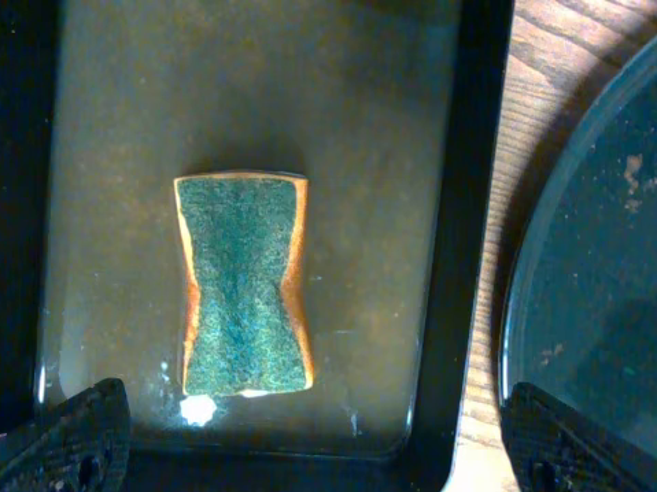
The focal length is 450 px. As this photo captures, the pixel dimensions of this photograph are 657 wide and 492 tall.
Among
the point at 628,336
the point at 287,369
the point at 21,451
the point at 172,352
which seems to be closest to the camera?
the point at 21,451

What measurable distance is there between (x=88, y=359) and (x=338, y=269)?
0.120m

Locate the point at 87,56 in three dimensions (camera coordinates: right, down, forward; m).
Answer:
(-0.104, -0.081, 0.187)

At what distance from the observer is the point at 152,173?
19.4 cm

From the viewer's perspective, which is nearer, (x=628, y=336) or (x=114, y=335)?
(x=114, y=335)

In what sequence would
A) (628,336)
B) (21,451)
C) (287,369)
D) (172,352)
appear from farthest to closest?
(628,336)
(172,352)
(287,369)
(21,451)

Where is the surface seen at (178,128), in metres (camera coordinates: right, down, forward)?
(-0.066, -0.052, 0.194)

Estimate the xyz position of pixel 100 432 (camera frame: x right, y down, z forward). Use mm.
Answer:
(-43, 35, 82)

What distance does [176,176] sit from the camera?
0.641 ft

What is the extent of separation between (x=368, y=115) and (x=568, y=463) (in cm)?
16.2

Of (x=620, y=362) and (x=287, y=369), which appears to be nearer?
(x=287, y=369)

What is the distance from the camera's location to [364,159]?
0.205 m

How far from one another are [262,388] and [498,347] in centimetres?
11.6

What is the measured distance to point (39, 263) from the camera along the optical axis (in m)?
0.188

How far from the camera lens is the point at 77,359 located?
0.196 m

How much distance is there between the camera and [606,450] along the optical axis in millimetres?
66

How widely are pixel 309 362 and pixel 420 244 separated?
7.6cm

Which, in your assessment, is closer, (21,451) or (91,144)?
(21,451)

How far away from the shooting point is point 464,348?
185mm

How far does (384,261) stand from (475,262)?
0.140 feet

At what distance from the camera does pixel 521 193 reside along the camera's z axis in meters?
0.216

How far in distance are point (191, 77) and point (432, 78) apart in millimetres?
108

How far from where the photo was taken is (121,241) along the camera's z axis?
0.639ft
